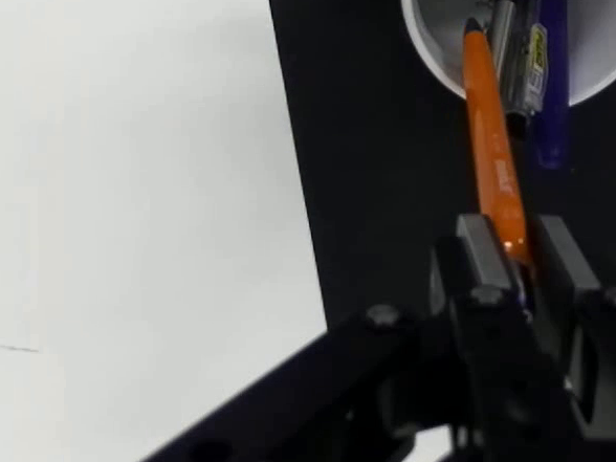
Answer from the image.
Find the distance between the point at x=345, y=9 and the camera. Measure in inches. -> 12.7 in
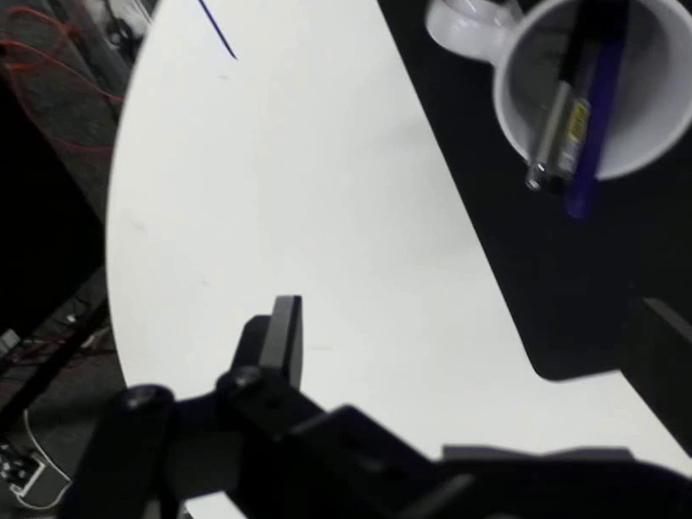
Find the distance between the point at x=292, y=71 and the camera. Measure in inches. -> 15.3 in
